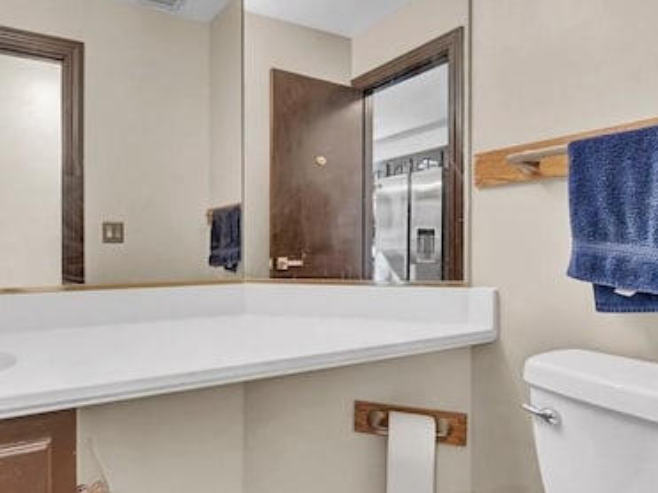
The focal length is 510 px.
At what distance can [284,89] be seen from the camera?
1.63 metres

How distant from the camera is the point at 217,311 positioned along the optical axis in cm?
154

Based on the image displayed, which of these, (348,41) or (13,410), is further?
(348,41)

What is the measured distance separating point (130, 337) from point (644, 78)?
1297mm

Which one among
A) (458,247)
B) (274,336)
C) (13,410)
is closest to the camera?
(13,410)

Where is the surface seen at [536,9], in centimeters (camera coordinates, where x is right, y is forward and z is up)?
(51, 137, 60)

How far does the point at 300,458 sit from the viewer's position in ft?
5.11

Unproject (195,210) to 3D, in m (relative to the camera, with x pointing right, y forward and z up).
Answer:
(-0.42, 1.53, 0.11)

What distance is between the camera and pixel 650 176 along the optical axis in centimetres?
106

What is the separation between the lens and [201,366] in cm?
88

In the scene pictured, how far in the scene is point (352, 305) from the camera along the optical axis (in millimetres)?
1537

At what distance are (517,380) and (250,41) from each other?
4.18ft

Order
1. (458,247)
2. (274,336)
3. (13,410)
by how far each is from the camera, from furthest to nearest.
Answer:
(458,247), (274,336), (13,410)

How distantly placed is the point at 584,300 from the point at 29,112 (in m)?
1.46

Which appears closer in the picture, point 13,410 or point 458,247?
point 13,410

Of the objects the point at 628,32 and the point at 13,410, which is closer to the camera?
the point at 13,410

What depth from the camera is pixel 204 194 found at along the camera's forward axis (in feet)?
5.08

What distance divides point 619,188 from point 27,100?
1400 mm

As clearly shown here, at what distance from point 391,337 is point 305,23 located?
103cm

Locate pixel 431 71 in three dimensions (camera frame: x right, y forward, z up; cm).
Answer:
(28, 152, 50)

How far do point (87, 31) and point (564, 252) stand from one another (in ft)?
4.54

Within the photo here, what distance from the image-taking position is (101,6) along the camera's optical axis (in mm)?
1388

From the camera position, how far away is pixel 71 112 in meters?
1.32
